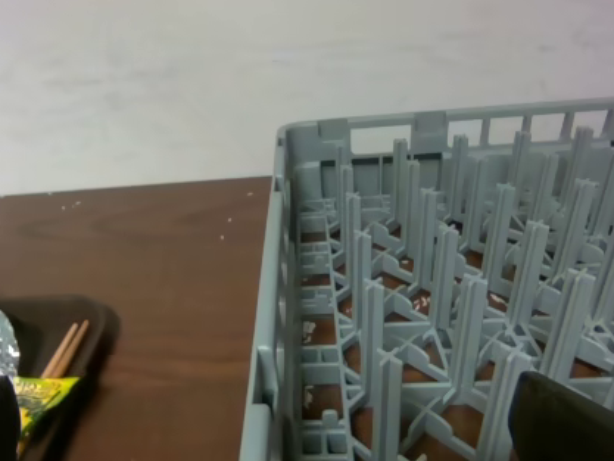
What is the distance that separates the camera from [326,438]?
0.816 feet

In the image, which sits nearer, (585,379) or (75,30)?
(585,379)

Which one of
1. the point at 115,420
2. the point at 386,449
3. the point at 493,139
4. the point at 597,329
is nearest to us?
the point at 386,449

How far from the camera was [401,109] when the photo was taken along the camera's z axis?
577 mm

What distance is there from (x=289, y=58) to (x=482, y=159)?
24.3 centimetres

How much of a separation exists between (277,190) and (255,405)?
17.7 centimetres

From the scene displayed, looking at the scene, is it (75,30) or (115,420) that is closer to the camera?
(115,420)

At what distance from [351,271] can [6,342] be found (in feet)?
0.846

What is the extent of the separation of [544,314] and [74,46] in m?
0.546

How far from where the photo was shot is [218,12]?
52.4 centimetres

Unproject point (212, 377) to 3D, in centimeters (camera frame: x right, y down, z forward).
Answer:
(-6.4, 10.0, 31.9)

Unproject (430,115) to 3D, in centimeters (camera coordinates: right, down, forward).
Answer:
(11.5, -10.8, 46.2)

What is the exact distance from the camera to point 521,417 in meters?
0.088

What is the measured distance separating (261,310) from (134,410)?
0.482 ft

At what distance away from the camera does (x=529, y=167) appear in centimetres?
44.8

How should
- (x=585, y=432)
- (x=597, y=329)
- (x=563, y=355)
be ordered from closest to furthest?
(x=585, y=432)
(x=563, y=355)
(x=597, y=329)

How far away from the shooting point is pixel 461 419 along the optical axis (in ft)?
0.892

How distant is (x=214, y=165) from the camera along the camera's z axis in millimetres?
607

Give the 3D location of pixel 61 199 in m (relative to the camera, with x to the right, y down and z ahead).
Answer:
(-0.319, -0.040, 0.594)

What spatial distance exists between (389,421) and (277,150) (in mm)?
241

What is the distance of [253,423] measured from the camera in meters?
0.162

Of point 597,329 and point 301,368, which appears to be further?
point 597,329

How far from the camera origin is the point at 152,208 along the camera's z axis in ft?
1.818
